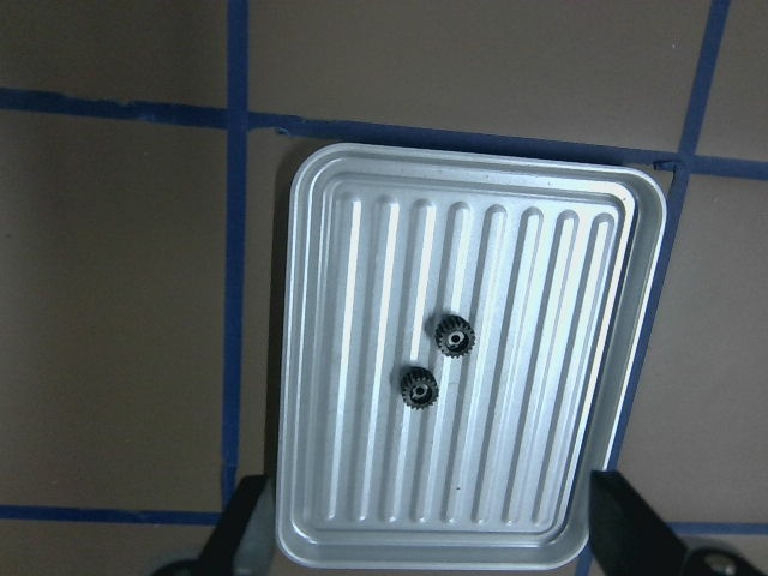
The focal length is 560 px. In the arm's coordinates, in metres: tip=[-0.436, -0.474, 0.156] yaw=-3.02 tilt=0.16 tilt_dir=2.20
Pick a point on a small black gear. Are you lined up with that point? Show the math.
Small black gear: pixel (454, 335)
Spot straight below the gripper: (385, 322)
Error right in the picture ≈ 0.037 m
Error up in the picture ≈ -0.009 m
Picture right, in the arm's axes = (cos(yaw), sin(yaw)) = (cos(-3.02), sin(-3.02)) = (-0.993, -0.121)
Picture up, in the arm's axes = (-sin(yaw), cos(yaw)) = (0.121, -0.993)
Move = error right × picture right + error up × picture up = 0.037 × (-0.993, -0.121) + (-0.009) × (0.121, -0.993) = (-0.038, 0.004) m
Target = tip + move = (-0.436, -0.474) + (-0.038, 0.004) = (-0.474, -0.470) m
Distance to move = √((-0.038)² + 0.004²) = 0.038 m
Lined up (within 0.02 m)? 0.038 ≥ 0.02, so no
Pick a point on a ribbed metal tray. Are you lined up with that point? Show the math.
Ribbed metal tray: pixel (537, 251)
Spot straight below the gripper: (385, 322)
Error right in the picture ≈ 0.084 m
Error up in the picture ≈ 0.037 m
Picture right, in the arm's axes = (cos(yaw), sin(yaw)) = (cos(-3.02), sin(-3.02)) = (-0.993, -0.121)
Picture up, in the arm's axes = (-sin(yaw), cos(yaw)) = (0.121, -0.993)
Move = error right × picture right + error up × picture up = 0.084 × (-0.993, -0.121) + 0.037 × (0.121, -0.993) = (-0.079, -0.047) m
Target = tip + move = (-0.436, -0.474) + (-0.079, -0.047) = (-0.515, -0.521) m
Distance to move = √((-0.079)² + (-0.047)²) = 0.092 m
Lined up (within 0.02 m)? 0.092 ≥ 0.02, so no
